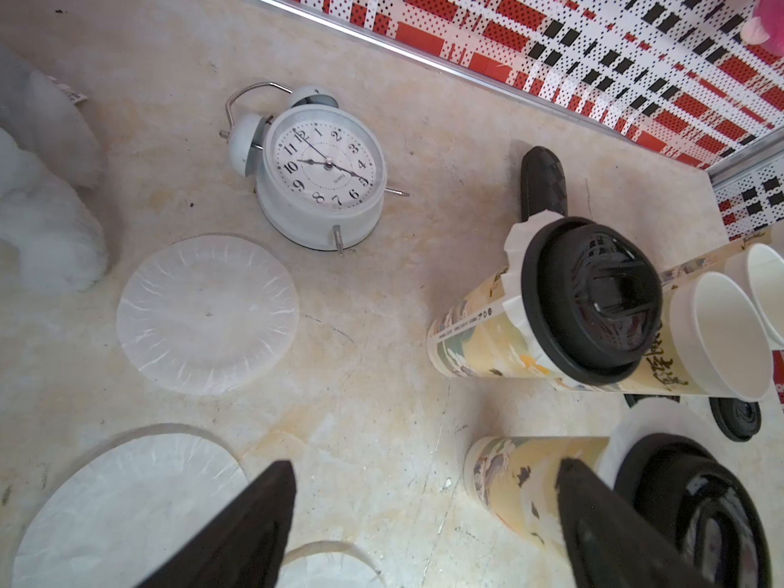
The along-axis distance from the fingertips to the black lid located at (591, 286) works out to four inches.
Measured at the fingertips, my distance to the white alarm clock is eleven inches.
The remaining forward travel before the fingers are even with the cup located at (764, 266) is nine inches.
